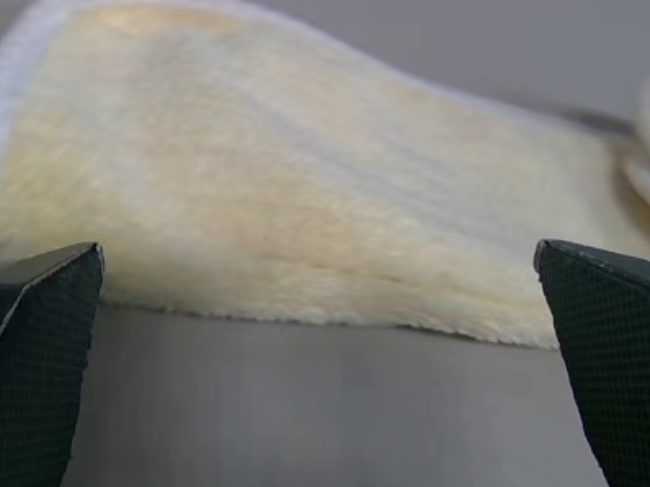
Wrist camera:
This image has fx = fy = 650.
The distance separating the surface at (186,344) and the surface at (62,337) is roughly 4.7 centimeters.
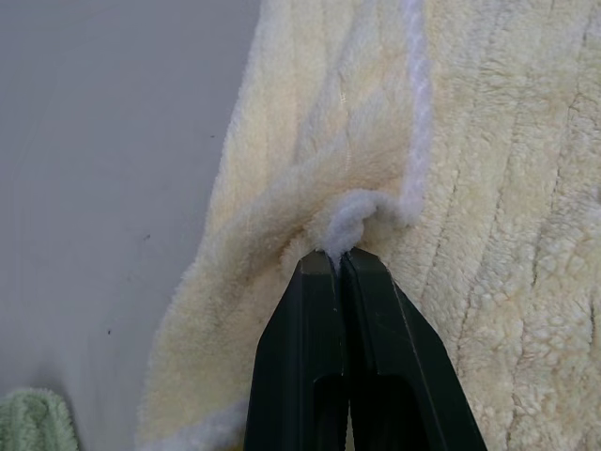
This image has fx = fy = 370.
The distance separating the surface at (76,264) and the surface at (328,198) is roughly 14.9 centimeters.
